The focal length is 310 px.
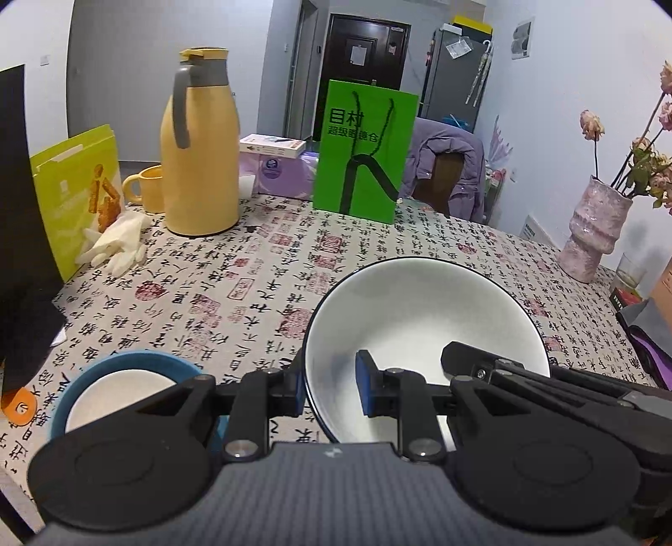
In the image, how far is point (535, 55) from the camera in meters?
1.33

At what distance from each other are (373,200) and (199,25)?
2847 millimetres

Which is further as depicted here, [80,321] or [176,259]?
[176,259]

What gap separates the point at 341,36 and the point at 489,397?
502.8 centimetres

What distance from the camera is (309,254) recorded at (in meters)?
0.50

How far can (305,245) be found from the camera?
1.702ft

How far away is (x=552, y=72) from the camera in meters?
1.17

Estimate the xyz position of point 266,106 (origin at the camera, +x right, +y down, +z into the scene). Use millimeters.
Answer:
(-642, -1640, 2611)

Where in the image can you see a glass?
[630,271]

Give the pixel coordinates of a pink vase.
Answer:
[592,231]

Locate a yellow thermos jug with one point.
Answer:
(200, 156)

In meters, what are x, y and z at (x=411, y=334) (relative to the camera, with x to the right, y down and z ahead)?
(0.043, 0.031, 0.170)

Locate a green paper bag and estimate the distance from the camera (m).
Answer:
[366, 151], 0.565 m

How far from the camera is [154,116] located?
2.48 metres

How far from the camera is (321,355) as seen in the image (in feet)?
0.44

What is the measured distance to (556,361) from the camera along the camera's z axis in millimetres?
365

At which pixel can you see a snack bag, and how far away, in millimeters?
(80, 189), 351 millimeters

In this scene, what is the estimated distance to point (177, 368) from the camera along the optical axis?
215 millimetres

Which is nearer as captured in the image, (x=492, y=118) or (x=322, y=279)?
(x=322, y=279)

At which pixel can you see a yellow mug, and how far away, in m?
(147, 189), 0.525 m

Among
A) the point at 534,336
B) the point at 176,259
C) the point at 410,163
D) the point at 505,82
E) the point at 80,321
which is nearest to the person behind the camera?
the point at 534,336

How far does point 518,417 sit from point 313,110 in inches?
193.02

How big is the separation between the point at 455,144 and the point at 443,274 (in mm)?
1180
